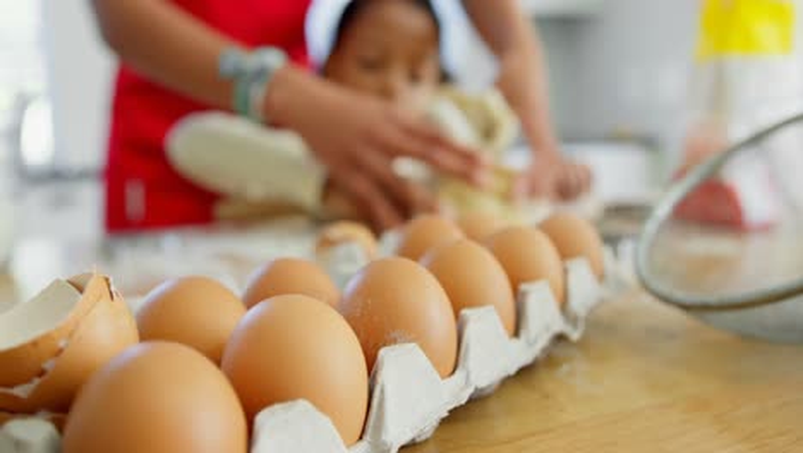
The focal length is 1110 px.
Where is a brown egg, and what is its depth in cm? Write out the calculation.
Location: (299, 361)
Opposite edges: (237, 326), (366, 400)
Size in pixels = √((366 − 237)² + (400 − 326)²) = 149 px
Actual size ≈ 4.5 cm
Depth = focal length × actual size ÷ size in pixels = 1110 × 4.5 ÷ 149 = 33.5 cm
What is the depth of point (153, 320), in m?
0.363
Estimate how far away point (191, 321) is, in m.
0.361
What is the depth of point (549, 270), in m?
0.422
